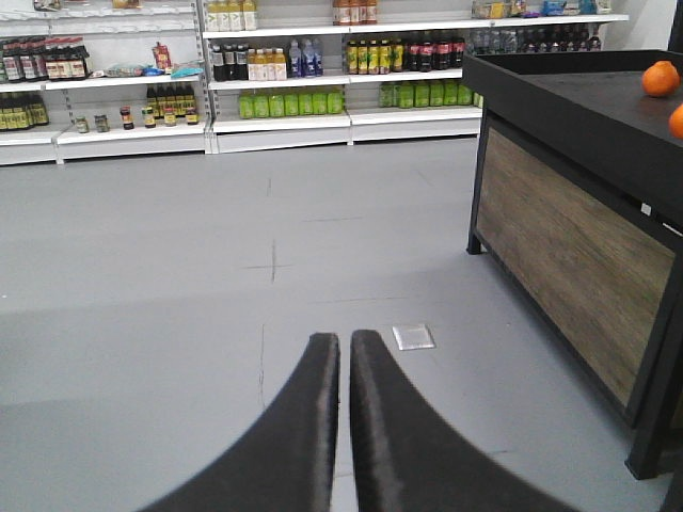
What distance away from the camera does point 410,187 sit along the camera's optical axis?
9.360 ft

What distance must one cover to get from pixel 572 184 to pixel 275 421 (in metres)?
1.409

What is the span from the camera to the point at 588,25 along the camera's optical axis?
3.646 metres

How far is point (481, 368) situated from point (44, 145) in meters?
3.041

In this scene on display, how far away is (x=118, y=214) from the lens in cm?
263.2

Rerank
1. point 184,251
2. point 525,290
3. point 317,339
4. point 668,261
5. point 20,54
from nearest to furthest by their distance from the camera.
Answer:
point 317,339
point 668,261
point 525,290
point 184,251
point 20,54

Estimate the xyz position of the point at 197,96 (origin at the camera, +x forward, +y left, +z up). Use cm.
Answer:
(367.6, 97.7, 98.8)

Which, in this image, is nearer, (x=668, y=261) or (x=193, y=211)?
(x=668, y=261)

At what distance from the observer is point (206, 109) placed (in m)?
3.720

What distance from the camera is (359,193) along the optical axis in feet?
9.177

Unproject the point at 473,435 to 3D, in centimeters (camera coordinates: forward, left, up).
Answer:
(131.3, -33.1, -48.7)

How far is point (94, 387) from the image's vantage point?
4.978ft

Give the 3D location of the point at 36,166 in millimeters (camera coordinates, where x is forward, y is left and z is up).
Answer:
(3393, 1920, 459)

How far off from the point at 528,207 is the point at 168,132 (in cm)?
253.6

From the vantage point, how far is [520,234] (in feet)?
5.535

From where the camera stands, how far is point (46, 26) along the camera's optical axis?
342.8cm

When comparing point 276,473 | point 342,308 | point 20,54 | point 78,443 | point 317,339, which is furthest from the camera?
point 20,54

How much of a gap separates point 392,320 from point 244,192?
1.399 metres

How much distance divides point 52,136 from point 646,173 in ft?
11.290

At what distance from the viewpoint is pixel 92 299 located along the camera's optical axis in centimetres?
193.8

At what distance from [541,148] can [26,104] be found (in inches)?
132.70

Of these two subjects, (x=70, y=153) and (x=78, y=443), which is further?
(x=70, y=153)

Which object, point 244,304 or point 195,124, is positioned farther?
point 195,124
